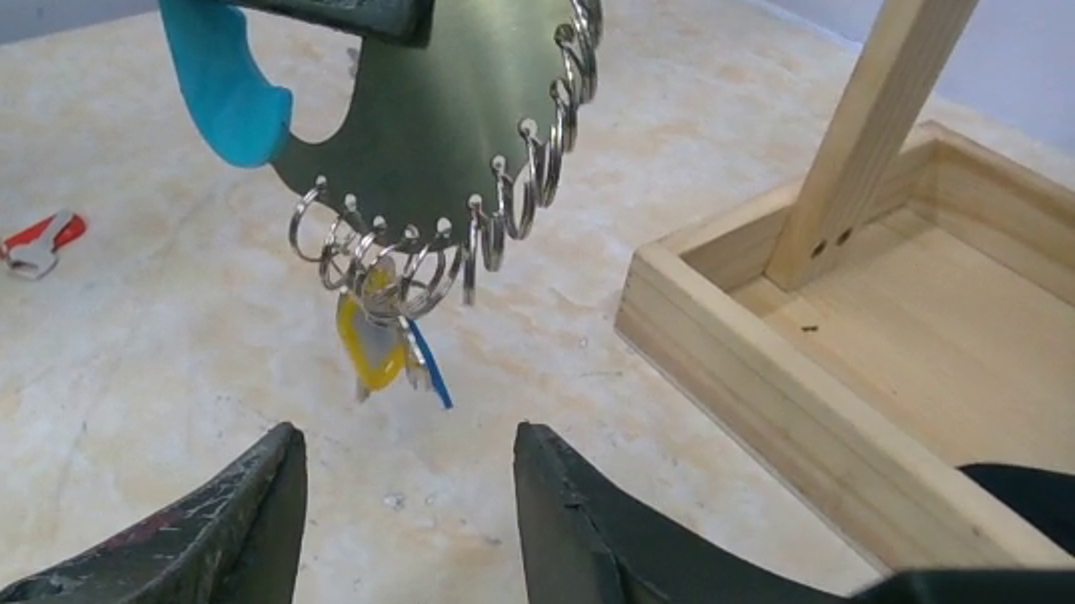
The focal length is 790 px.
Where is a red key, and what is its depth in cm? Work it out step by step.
Position in the image: (38, 241)
Endpoints: (7, 265), (84, 227)
Apparent span = sqrt((84 - 7)^2 + (265 - 227)^2) = 86 px
Physical span: about 4.5 cm
Distance = focal length * physical span / apparent span = 790 * 4.5 / 86 = 41.3 cm
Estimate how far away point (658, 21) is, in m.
0.663
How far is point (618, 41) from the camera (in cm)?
63.3
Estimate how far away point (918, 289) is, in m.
0.416
